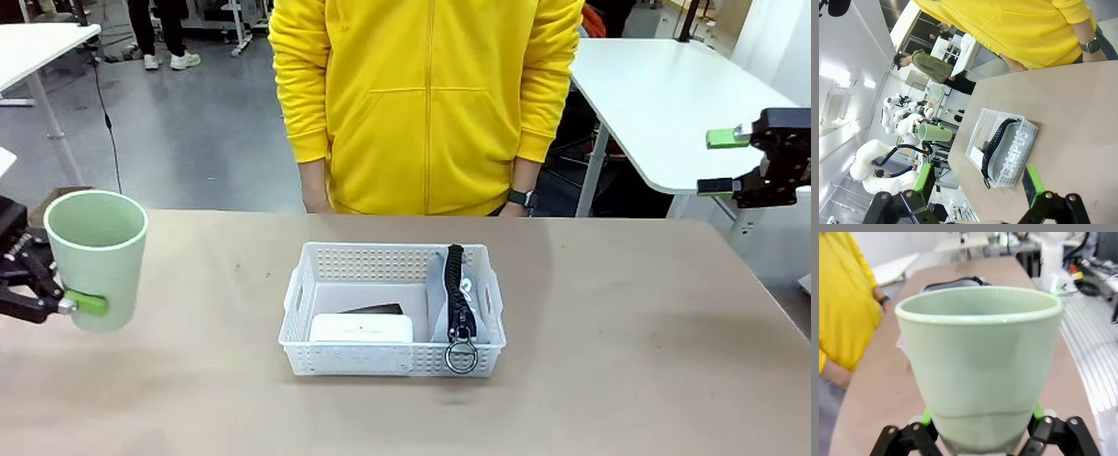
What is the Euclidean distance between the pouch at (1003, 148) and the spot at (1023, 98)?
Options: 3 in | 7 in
7 in
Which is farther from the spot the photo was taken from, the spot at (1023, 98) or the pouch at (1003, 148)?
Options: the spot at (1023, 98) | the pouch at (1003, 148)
the spot at (1023, 98)
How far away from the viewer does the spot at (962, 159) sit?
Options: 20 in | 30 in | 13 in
30 in
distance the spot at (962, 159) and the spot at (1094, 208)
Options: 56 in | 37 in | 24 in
24 in
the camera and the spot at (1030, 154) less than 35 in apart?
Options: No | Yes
Yes
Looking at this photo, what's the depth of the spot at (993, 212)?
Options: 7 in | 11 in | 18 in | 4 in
18 in
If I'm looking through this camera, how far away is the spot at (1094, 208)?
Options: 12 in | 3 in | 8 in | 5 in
8 in
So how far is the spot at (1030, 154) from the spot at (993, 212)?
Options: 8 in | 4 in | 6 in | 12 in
8 in
